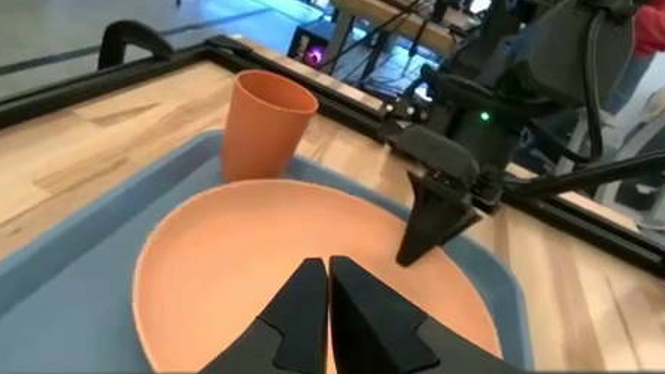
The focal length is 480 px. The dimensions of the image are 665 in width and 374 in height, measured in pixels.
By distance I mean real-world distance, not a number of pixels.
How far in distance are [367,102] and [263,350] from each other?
2.572 feet

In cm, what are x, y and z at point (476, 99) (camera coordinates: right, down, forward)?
(10.7, -6.6, 37.7)

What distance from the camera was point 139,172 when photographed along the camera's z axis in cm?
38.8

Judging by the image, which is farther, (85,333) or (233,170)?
(233,170)

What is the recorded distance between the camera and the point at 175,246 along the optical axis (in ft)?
1.062

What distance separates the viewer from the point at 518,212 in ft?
2.250

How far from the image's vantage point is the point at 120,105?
514mm

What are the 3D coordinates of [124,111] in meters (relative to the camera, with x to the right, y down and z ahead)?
(-0.228, -0.083, 0.508)

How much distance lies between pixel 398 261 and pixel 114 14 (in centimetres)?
332.2

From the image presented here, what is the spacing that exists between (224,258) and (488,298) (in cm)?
25.6

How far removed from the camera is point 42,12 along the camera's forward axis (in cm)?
268.9

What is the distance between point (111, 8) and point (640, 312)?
11.434ft

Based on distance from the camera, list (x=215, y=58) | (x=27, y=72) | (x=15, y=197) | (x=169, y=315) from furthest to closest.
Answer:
(x=27, y=72)
(x=215, y=58)
(x=15, y=197)
(x=169, y=315)

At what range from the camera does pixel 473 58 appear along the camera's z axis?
634 mm

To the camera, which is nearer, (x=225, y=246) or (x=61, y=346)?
(x=61, y=346)

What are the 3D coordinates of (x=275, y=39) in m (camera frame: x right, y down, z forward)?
(-0.483, -1.220, 3.986)

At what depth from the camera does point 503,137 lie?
0.379 m

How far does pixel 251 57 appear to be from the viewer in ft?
2.508

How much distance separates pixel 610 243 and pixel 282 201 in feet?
1.655

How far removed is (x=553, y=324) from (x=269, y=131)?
33.0 centimetres

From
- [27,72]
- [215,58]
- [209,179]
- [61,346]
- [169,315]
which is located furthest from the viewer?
[27,72]

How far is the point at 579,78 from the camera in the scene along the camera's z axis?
12.39 inches
